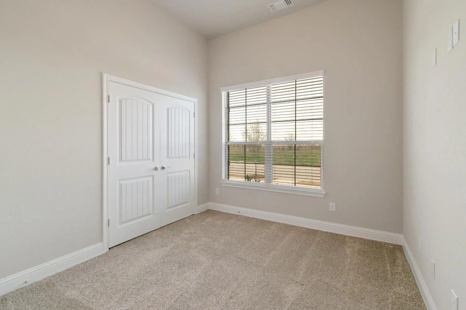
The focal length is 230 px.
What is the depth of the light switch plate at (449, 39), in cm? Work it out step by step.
Endpoints: (452, 26), (448, 52)
Physical size ≈ 15.2 cm
Size in pixels = √((452 − 448)² + (52 − 26)²) = 26 px
Depth = focal length × physical size ÷ size in pixels = 230 × 15.2 ÷ 26 = 134.5 cm
